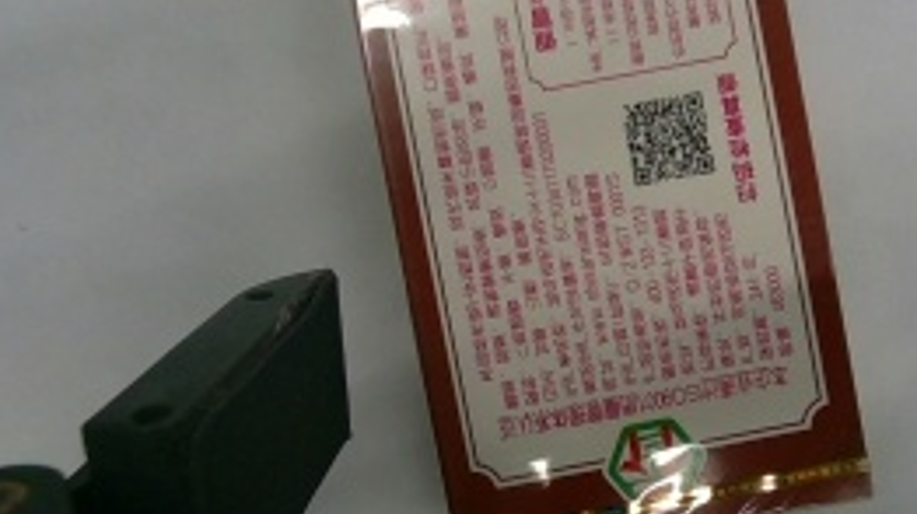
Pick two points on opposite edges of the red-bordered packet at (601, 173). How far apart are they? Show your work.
True span ≈ 5.9 cm
Endpoints: (395, 212), (808, 135)
Apparent span = √((808 - 395)² + (212 - 135)²) = 420 px
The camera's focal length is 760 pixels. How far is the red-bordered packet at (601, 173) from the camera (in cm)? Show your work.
Distance = focal length · true span / apparent span = 760 · 5.9 / 420 = 10.7 cm
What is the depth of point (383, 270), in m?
0.129
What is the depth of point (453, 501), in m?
0.106
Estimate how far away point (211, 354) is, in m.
0.074
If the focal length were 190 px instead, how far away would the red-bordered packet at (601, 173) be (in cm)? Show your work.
Distance = focal length · true span / apparent span = 190 · 5.9 / 420 = 2.7 cm
